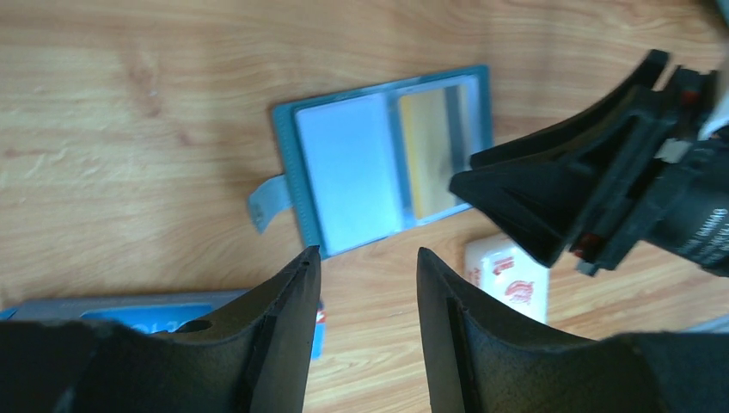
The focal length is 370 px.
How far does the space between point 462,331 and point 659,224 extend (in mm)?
147

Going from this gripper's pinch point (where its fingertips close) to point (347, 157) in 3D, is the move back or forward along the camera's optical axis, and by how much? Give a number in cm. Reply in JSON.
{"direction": "forward", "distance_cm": 8.6}

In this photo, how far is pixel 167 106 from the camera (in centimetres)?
19.8

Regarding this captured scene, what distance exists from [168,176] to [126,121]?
34 millimetres

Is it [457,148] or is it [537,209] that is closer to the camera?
[537,209]

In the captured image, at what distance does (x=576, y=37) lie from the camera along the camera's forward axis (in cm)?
29.6

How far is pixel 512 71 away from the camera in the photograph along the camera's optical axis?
11.06 inches

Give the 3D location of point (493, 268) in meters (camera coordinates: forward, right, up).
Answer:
(0.286, 0.094, -0.044)

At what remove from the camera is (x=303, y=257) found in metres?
0.127

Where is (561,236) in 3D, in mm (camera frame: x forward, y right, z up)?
(199, 102, -14)

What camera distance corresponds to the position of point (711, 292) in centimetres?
50.2

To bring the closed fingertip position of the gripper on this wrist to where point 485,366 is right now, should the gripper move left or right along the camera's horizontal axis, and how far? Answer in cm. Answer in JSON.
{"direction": "right", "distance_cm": 2.0}

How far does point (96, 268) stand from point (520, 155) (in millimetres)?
256

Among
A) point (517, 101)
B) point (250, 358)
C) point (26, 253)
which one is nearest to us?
point (250, 358)

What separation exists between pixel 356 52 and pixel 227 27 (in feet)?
0.247

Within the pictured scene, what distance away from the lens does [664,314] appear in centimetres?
46.8

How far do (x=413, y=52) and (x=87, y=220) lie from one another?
217 mm

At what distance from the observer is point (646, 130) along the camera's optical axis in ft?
0.480

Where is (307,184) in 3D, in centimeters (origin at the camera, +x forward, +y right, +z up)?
(23.4, -4.0, 1.6)

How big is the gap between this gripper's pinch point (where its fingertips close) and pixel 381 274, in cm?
13.6

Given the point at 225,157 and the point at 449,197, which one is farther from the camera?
the point at 449,197

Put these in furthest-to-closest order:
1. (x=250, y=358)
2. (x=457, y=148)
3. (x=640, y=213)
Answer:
(x=457, y=148)
(x=640, y=213)
(x=250, y=358)

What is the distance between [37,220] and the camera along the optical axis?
0.189 meters

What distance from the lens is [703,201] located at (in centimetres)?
15.7

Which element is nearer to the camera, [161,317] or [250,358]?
[250,358]

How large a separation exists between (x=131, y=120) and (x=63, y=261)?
0.085 metres

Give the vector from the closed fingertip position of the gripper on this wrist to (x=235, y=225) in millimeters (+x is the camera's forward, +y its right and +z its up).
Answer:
(80, -82, 8)
